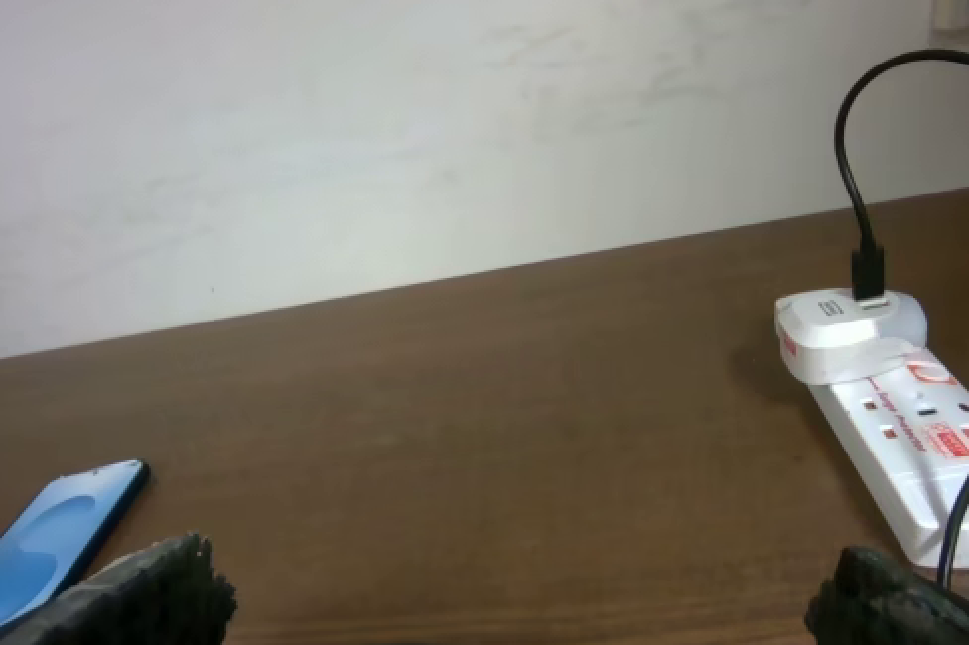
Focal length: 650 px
**What is the depth value of the phone seen at (36, 562)?**
about 37.3 centimetres

**how far left-right is the phone seen at (36, 562) relative to the hand**
left 28.8 centimetres

